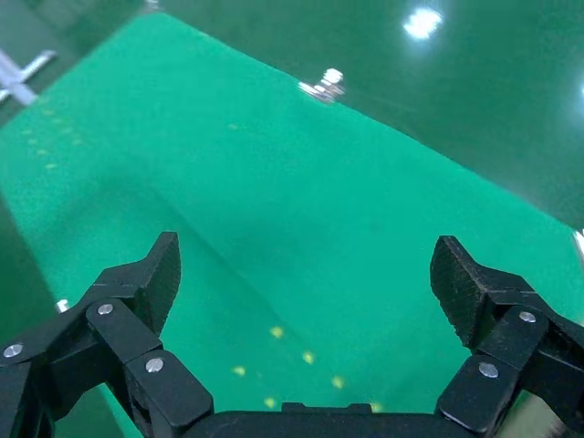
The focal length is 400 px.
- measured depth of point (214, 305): 593 mm
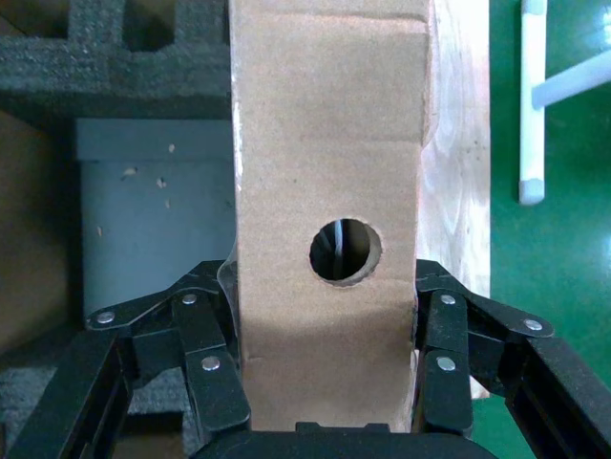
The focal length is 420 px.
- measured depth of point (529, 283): 1286 mm
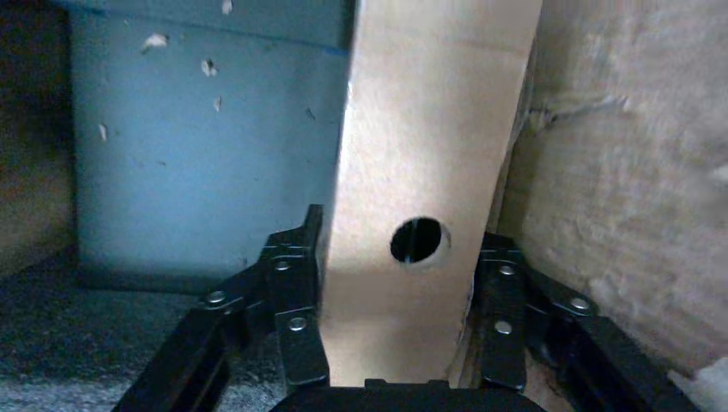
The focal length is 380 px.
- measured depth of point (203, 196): 252 mm
